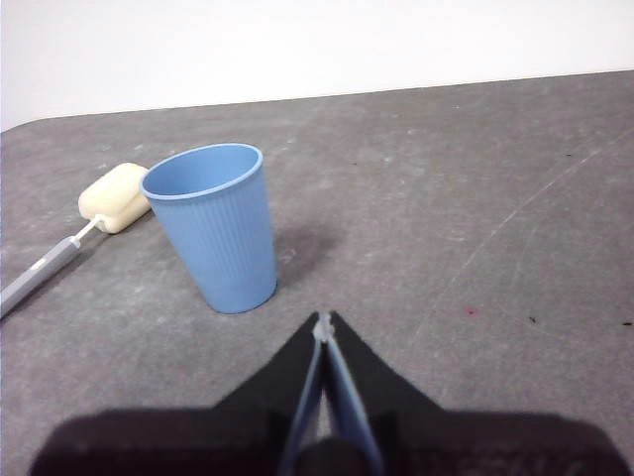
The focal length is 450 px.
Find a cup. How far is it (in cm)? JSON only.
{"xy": [205, 192], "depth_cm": 25.4}
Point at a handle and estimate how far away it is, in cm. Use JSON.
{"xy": [66, 248], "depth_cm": 41.7}
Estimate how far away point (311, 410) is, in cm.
10.5
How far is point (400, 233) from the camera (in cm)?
38.3
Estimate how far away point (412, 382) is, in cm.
25.6
